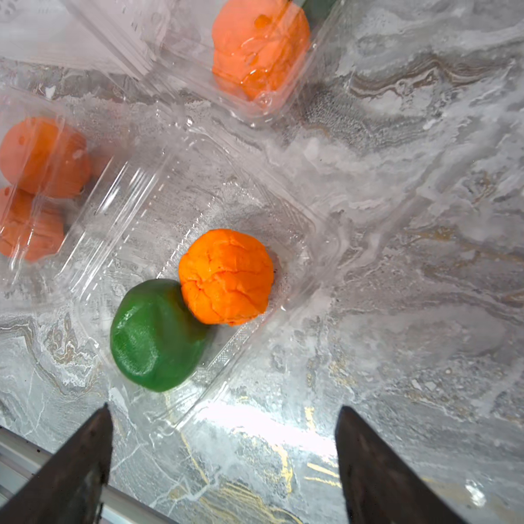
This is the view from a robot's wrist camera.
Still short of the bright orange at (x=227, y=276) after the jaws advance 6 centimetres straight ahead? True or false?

True.

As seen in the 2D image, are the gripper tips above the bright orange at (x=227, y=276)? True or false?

False.

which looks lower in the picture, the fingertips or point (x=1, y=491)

Point (x=1, y=491).

